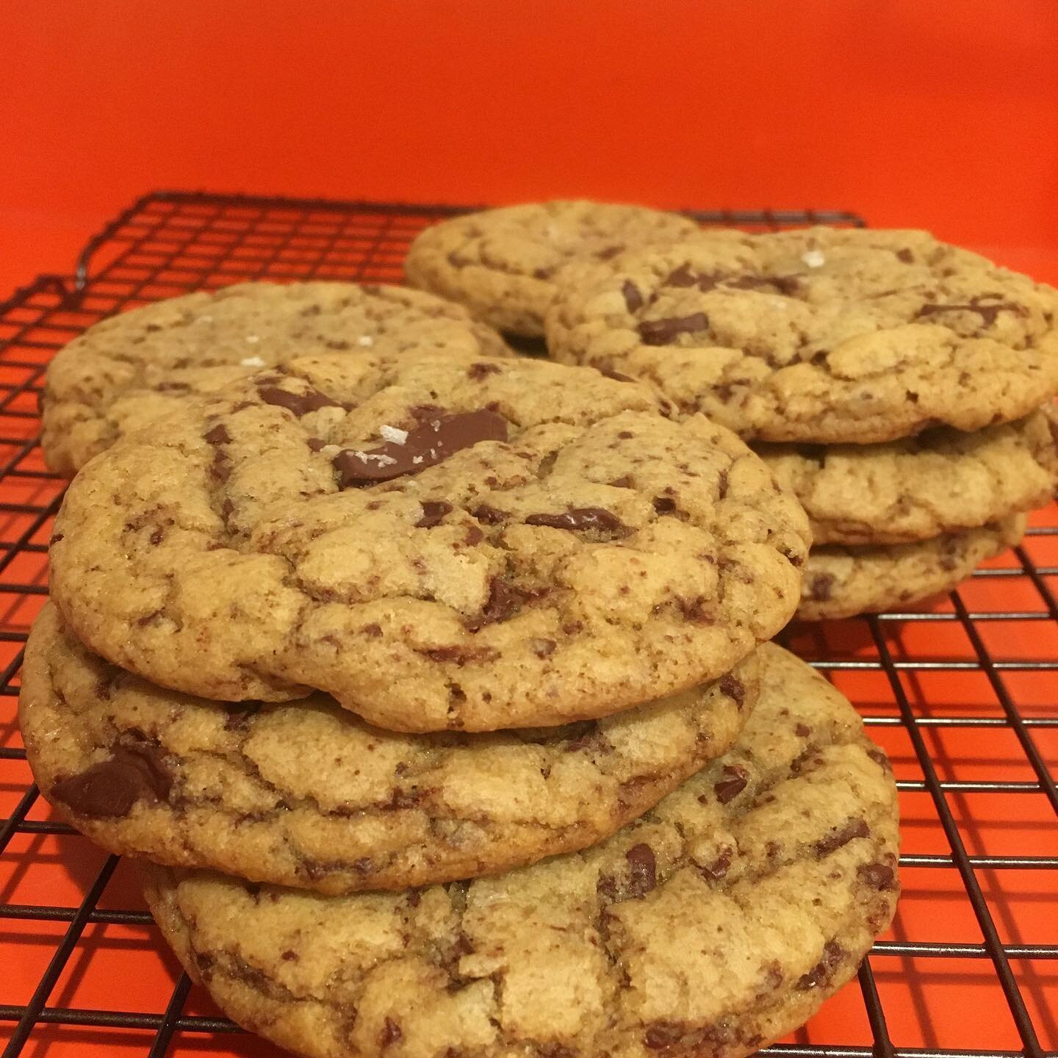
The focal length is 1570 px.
So which is larger, the golden brown cookie at column 432, row 544 or else the chocolate chunk at column 420, row 447? Tell me briefly. Answer: Looks like the golden brown cookie.
camera to the chocolate chunk at column 420, row 447 distance pls
(Unit: millimeters) Tell me briefly. Answer: Maybe 208 mm.
